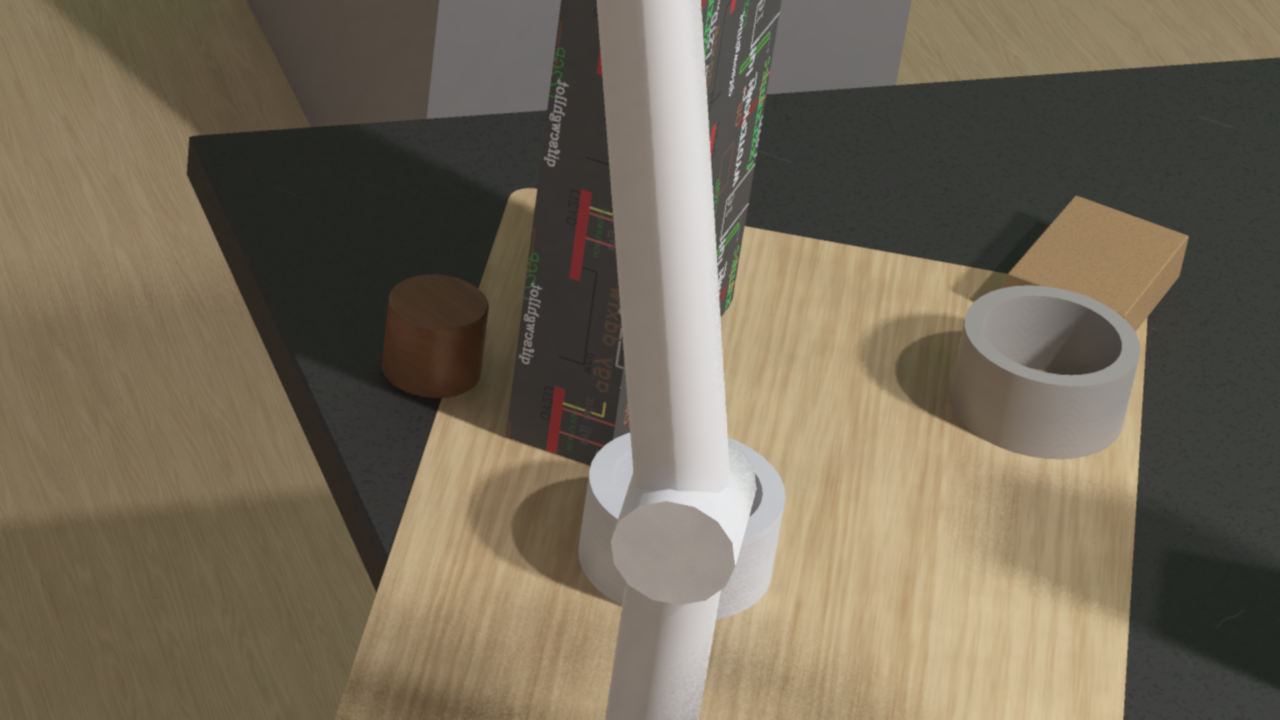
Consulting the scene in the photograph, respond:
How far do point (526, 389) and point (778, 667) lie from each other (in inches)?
8.49

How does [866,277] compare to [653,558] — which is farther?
[866,277]

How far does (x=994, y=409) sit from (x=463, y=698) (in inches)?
14.83

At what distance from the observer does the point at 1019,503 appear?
6.673 feet

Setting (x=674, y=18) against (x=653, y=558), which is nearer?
(x=674, y=18)

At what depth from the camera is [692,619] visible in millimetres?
1678

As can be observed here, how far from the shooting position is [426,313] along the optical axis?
2032mm

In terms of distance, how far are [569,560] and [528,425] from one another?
0.327 ft

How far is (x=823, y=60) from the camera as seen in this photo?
10.782 feet

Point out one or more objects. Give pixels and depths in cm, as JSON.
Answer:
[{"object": "cylinder", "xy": [435, 336], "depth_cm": 202.4}]

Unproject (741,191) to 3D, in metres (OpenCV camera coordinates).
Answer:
(0.055, -0.091, 2.098)

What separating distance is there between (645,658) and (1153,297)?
605 millimetres

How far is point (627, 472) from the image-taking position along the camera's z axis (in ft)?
6.416

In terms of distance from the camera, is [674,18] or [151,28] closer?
[674,18]

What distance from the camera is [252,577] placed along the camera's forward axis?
2.973 meters

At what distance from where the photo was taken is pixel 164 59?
11.815ft

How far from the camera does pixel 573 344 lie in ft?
6.492

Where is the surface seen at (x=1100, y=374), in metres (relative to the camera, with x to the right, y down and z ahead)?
(0.245, 0.008, 2.058)
